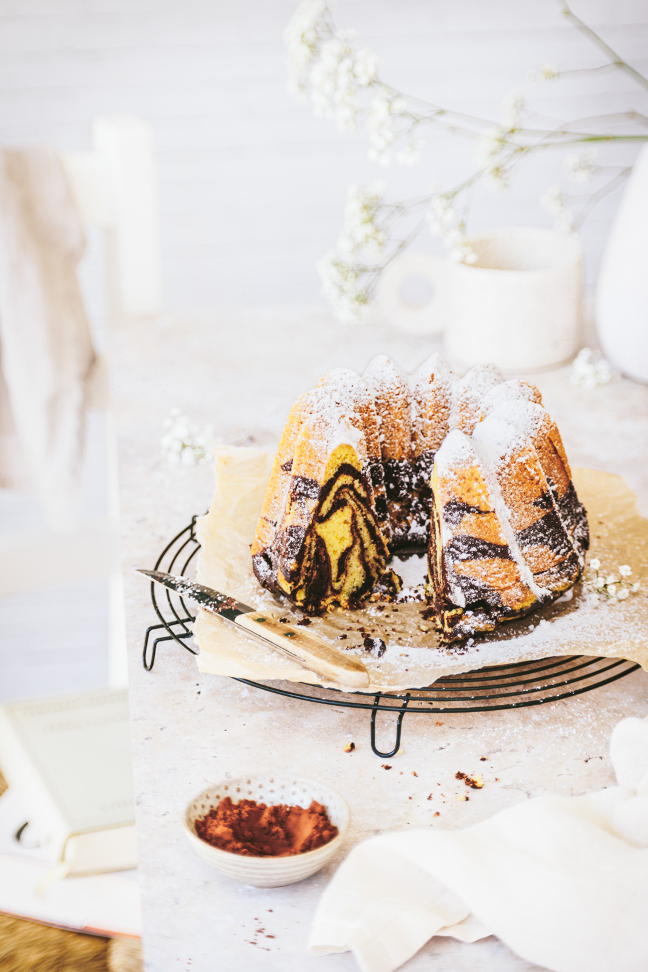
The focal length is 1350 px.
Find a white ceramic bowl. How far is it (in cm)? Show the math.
Position in the image: (268, 796)
Edges: (184, 831), (350, 821)
Span in pixels = sqrt((350 - 184)^2 + (831 - 821)^2) = 166 px
Real span: about 8.4 cm
Depth = focal length * real span / span in pixels = 1350 * 8.4 / 166 = 68.3 cm
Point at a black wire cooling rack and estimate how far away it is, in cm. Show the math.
Position in the image: (398, 703)
Edges: (157, 613), (636, 668)
Span in pixels = sqrt((636 - 157)^2 + (668 - 613)^2) = 482 px
Real span: about 28.5 cm
Depth = focal length * real span / span in pixels = 1350 * 28.5 / 482 = 79.8 cm
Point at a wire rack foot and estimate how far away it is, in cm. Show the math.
Position in the image: (398, 726)
Edges: (382, 758), (407, 692)
Span in pixels = sqrt((407 - 382)^2 + (758 - 692)^2) = 71 px
Real span: about 3.9 cm
Depth = focal length * real span / span in pixels = 1350 * 3.9 / 71 = 74.2 cm
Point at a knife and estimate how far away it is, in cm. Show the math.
Position in the image: (270, 632)
Edges: (136, 568), (367, 680)
Span in pixels = sqrt((367 - 136)^2 + (680 - 568)^2) = 257 px
Real span: about 15.0 cm
Depth = focal length * real span / span in pixels = 1350 * 15.0 / 257 = 78.8 cm
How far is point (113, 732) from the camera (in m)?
1.107
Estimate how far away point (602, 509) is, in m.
0.970
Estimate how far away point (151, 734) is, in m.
0.774
